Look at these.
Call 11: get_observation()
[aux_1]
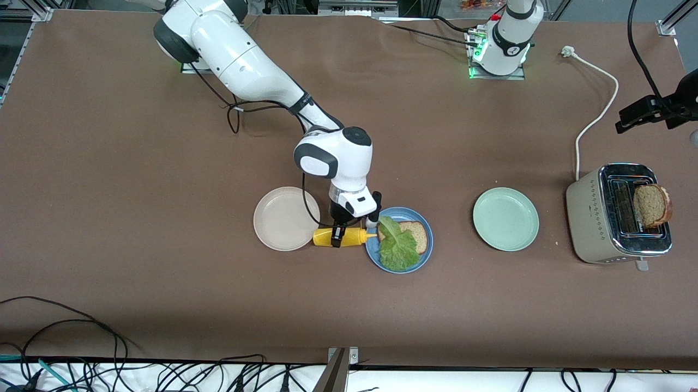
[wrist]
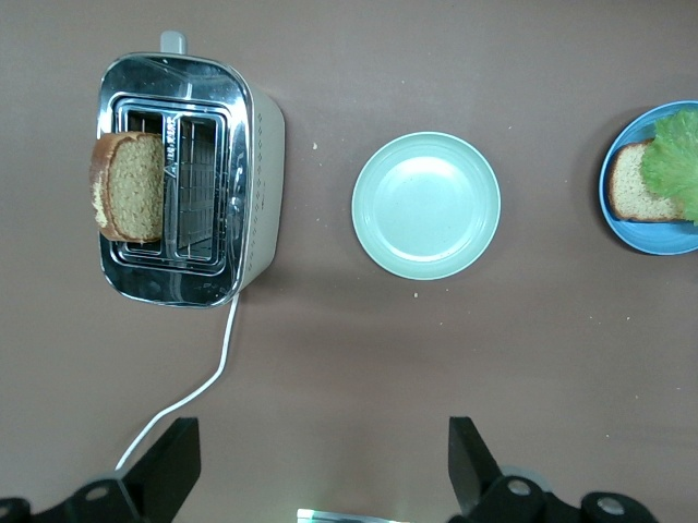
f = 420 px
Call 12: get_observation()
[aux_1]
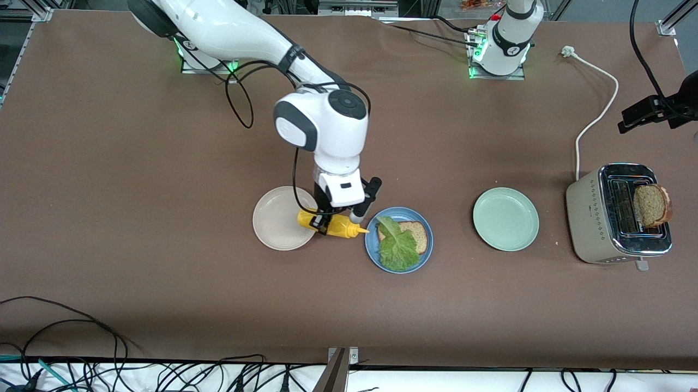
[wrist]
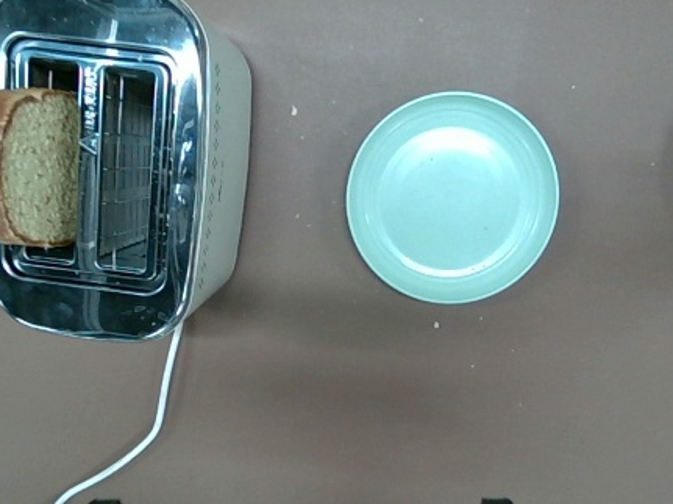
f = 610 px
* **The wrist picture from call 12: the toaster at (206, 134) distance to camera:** 0.423 m
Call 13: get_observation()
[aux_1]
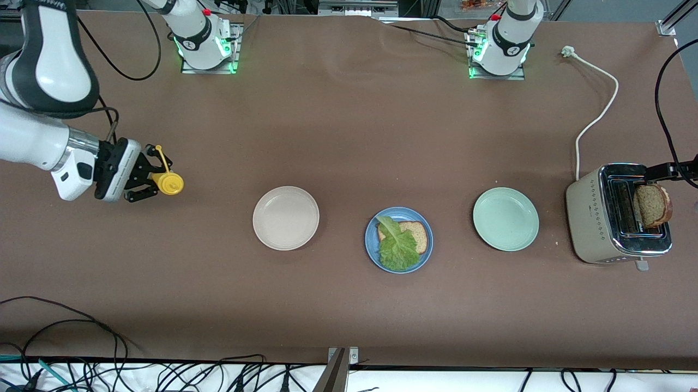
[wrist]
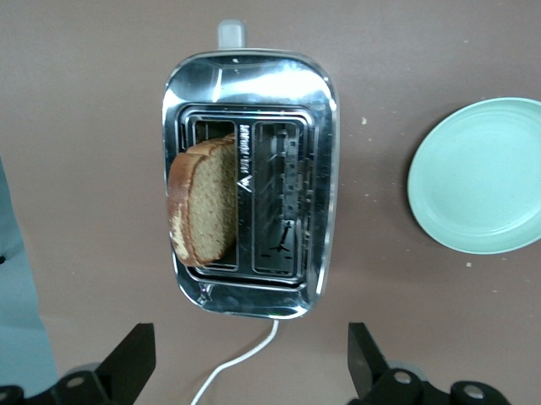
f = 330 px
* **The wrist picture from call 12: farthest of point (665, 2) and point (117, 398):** Point (117, 398)
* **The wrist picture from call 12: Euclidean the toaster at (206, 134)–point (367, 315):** 0.271 m
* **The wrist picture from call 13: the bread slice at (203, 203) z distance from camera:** 0.270 m
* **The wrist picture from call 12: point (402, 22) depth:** 0.571 m
